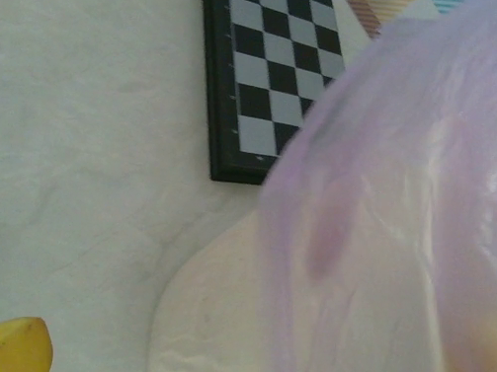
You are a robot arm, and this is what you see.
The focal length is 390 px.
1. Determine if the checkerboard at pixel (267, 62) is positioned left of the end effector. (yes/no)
No.
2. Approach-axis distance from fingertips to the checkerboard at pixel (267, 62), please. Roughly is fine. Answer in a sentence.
Ignoring sideways offset, the checkerboard at pixel (267, 62) is ahead of the fingertips along the gripper's axis by 39 cm.
